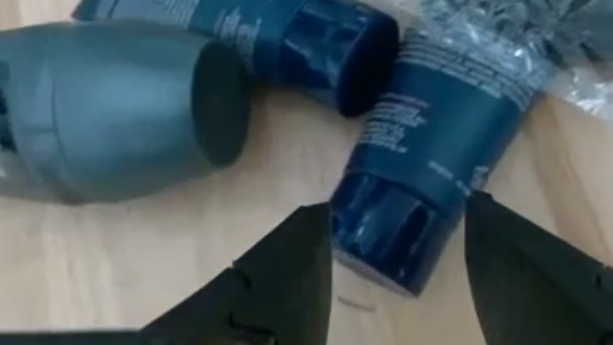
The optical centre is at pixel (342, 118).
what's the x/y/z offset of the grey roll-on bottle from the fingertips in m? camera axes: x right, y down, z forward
(-0.073, -0.021, 0.012)
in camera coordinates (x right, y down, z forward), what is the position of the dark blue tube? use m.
(0.020, 0.008, 0.123)
